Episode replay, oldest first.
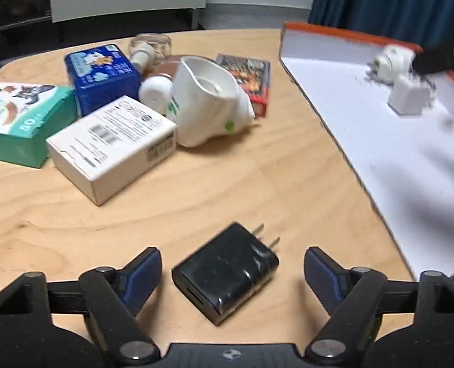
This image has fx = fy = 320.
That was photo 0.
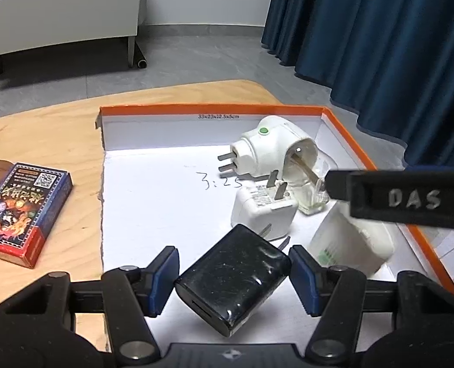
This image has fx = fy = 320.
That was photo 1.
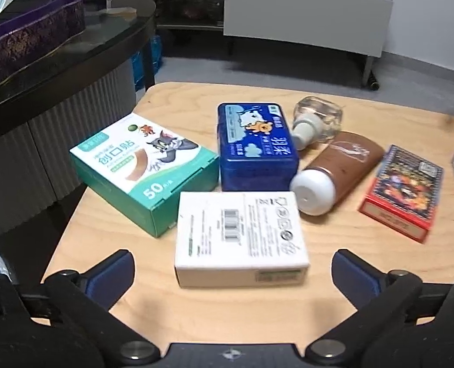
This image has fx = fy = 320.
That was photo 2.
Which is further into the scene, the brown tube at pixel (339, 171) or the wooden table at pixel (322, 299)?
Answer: The brown tube.
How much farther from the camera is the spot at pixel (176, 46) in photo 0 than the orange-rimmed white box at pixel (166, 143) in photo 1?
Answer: 7.8 centimetres.
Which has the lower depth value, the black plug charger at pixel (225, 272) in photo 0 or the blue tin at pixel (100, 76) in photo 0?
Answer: The black plug charger.
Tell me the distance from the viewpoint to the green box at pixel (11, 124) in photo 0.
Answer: 19.7 centimetres.
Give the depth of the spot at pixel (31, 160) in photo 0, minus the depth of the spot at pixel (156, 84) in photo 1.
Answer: -97.4 centimetres.
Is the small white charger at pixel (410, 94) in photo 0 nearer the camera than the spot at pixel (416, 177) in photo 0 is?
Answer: No.
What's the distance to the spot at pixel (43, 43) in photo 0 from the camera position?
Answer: 121.1 centimetres.
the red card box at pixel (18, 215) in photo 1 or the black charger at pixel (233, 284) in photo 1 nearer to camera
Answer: The black charger.
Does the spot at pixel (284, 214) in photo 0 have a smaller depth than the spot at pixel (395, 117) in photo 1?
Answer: Yes.
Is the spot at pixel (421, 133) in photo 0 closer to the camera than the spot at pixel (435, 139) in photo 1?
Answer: Yes.
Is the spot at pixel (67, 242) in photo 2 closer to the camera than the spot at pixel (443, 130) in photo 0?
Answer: Yes.
